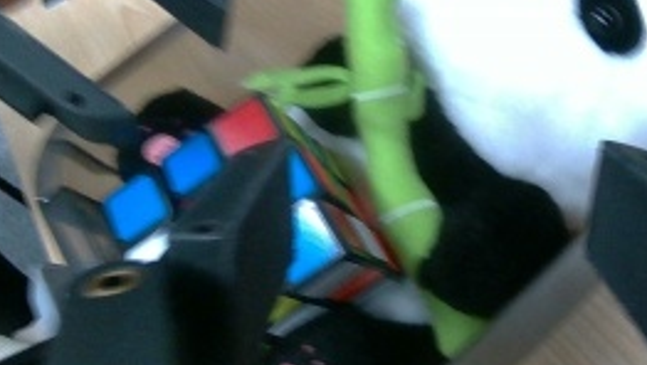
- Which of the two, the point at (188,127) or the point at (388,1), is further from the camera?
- the point at (188,127)
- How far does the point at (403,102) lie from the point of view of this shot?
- about 16.8 cm
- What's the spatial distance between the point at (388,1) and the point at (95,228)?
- about 11.4 cm
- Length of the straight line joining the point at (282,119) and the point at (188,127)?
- about 4.3 cm
